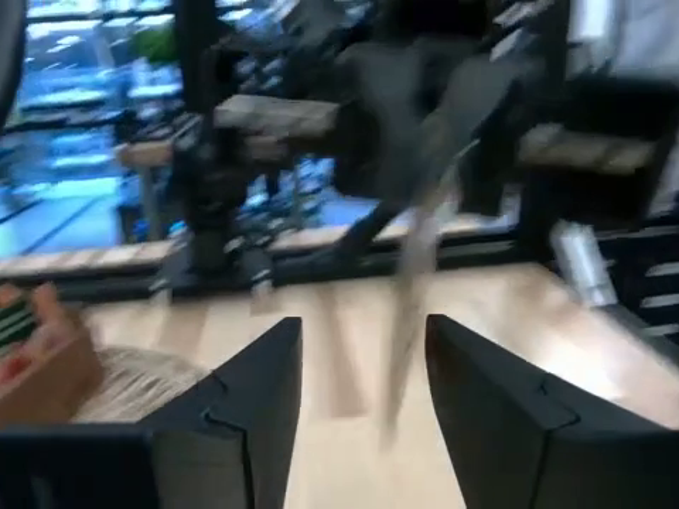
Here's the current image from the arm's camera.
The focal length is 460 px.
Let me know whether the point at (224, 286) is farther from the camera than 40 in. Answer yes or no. No
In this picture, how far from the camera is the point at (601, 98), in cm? 17.8 cm
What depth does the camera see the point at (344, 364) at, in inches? 14.5 in
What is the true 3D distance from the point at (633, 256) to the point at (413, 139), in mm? 577 mm
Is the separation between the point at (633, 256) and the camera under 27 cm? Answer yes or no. No
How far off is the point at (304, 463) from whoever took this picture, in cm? 27.5 cm
